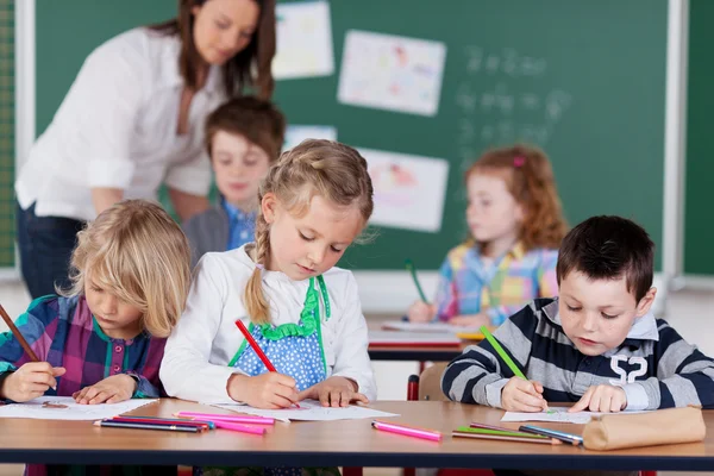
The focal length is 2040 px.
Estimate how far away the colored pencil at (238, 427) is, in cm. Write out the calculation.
Edge pixels: (214, 425), (265, 430)
Actual size across the line of sight ≈ 8.5 cm
Apparent size = √((265 - 214)² + (430 - 425)²) = 51 px
Distance from the camera = focal length · actual size / apparent size = 2040 · 8.5 / 51 = 340.0 cm
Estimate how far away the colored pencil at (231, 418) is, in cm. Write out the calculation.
Edge pixels: (176, 414), (274, 420)
Actual size across the line of sight ≈ 17.0 cm
Apparent size = √((274 - 176)² + (420 - 414)²) = 98 px
Distance from the camera = focal length · actual size / apparent size = 2040 · 17.0 / 98 = 353.9 cm
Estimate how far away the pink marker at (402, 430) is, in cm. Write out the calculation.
Edge pixels: (371, 425), (442, 437)
Actual size across the line of sight ≈ 11.9 cm
Apparent size = √((442 - 371)² + (437 - 425)²) = 72 px
Distance from the camera = focal length · actual size / apparent size = 2040 · 11.9 / 72 = 337.2 cm
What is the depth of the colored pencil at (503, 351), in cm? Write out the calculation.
Edge pixels: (480, 326), (523, 379)
Actual size across the line of sight ≈ 14.0 cm
Apparent size = √((523 - 480)² + (379 - 326)²) = 68 px
Distance from the camera = focal length · actual size / apparent size = 2040 · 14.0 / 68 = 420.0 cm
